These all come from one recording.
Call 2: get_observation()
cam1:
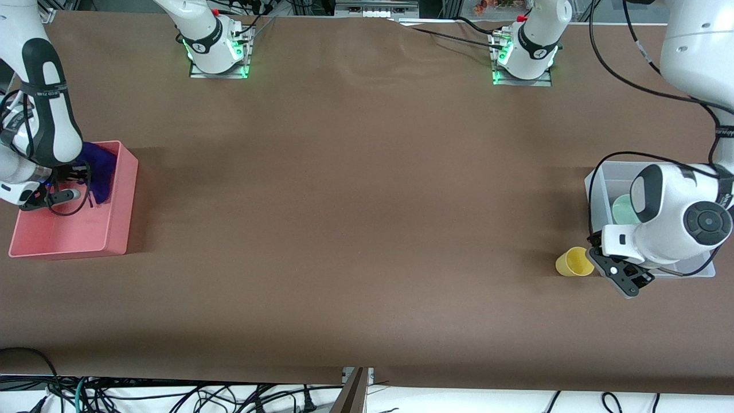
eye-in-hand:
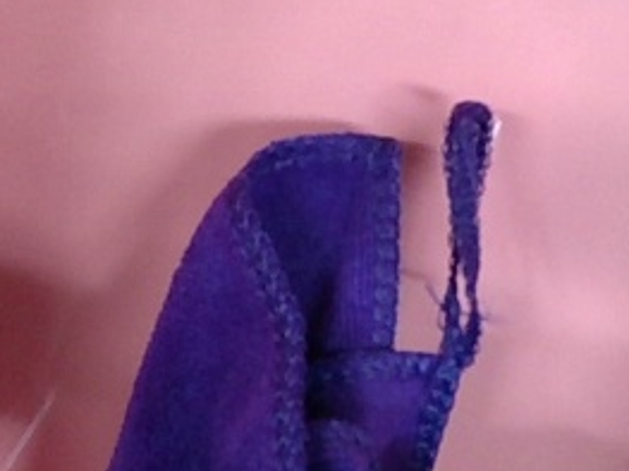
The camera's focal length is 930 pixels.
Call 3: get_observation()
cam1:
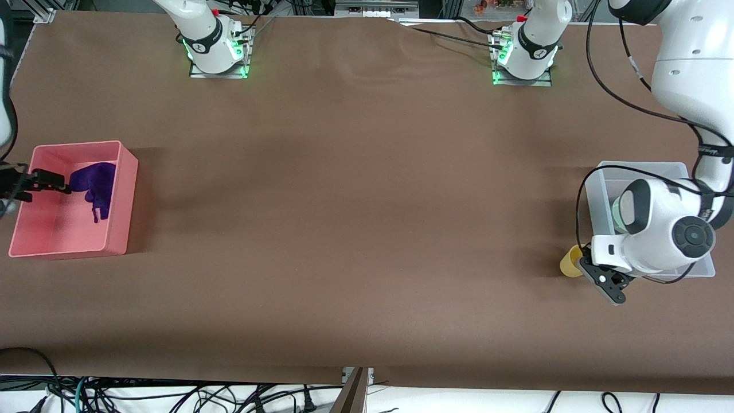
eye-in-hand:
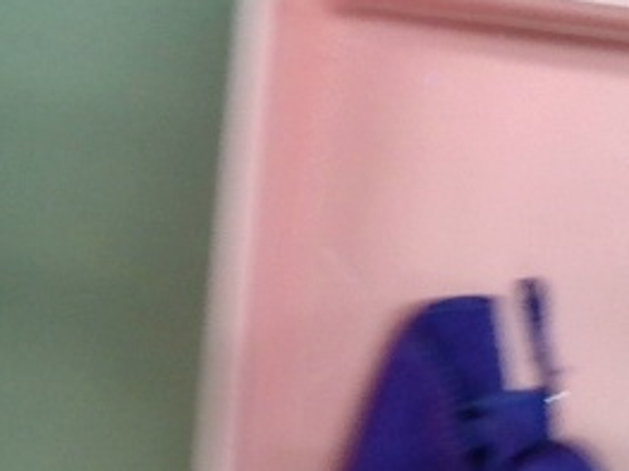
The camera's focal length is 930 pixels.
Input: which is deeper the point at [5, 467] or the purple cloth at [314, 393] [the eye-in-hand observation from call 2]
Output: That's the point at [5, 467].
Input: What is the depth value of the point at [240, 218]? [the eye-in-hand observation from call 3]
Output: 28.2 cm.
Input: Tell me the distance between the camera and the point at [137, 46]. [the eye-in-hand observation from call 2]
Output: Around 18.5 cm.
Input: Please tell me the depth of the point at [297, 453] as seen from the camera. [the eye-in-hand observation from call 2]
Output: I'd say 14.3 cm.
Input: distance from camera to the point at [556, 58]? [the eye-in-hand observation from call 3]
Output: 35.0 cm from the camera.
